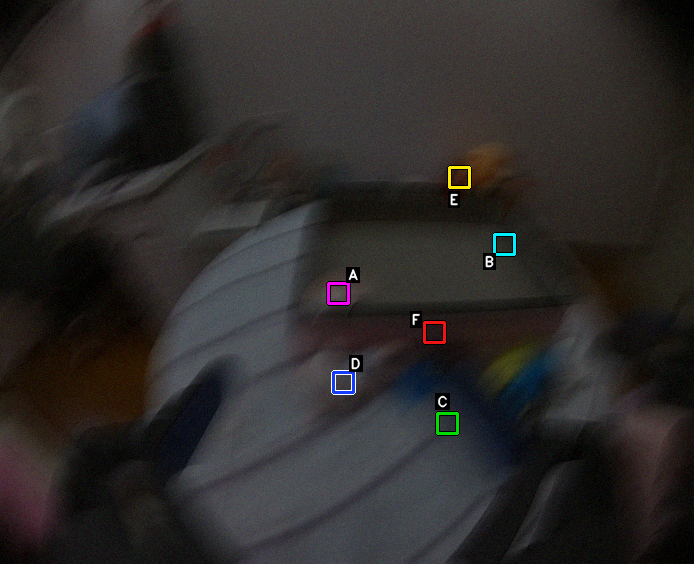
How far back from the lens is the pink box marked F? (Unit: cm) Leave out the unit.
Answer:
21.1
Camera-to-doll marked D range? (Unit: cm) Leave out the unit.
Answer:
18.3
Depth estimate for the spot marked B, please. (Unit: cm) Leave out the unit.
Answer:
33.6
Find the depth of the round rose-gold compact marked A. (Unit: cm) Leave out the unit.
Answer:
21.8
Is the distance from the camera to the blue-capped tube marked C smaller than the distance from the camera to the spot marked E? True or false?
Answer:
True.
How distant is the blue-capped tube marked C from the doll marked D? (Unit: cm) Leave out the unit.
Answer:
9.0
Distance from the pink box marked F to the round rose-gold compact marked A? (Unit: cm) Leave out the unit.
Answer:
8.6
